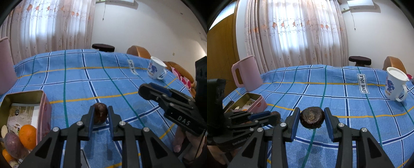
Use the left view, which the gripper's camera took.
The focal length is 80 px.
The distance between the lens and the open pink tin at pixel (43, 103) is 11.5 cm.
The camera sees point (92, 141) at a depth of 11.5 cm.
Along the camera's viewing axis, point (49, 61) is 26.9 cm out.
By my estimate, point (166, 86) is 31.0 cm from the camera.
From point (92, 141) to the open pink tin at pixel (43, 103) it is 11.2 cm.
By my estimate, point (59, 105) is 16.3 cm from the camera.
Point (95, 119) is at a depth of 11.9 cm.
The image puts point (100, 91) at a depth of 21.9 cm.
